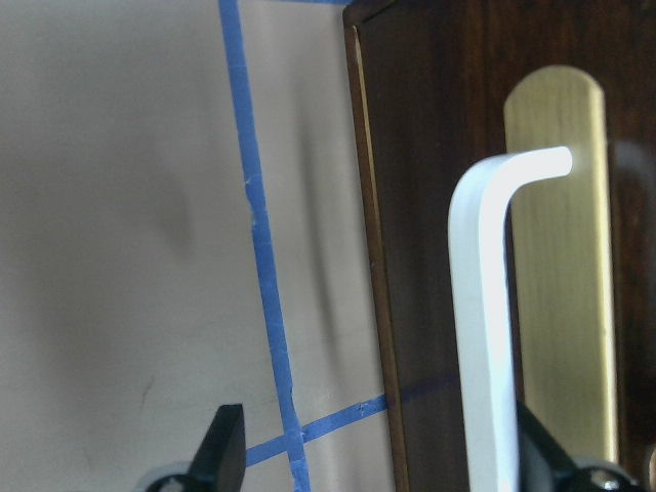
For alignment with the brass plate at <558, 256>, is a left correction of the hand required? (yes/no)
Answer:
No.
